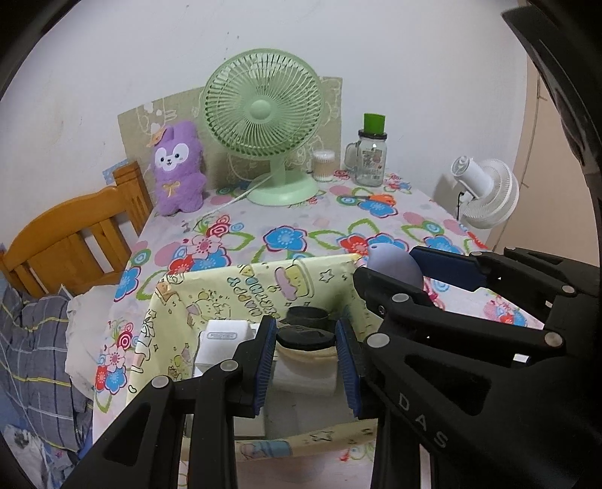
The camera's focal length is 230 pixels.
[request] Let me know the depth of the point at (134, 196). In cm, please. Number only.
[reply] 46.9
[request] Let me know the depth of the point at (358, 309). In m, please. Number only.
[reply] 0.201
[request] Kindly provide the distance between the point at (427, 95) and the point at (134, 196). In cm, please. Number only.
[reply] 92.8
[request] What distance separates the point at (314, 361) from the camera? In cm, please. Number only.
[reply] 18.1
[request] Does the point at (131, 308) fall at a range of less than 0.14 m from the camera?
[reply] No
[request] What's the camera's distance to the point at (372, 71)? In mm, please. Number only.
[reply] 460
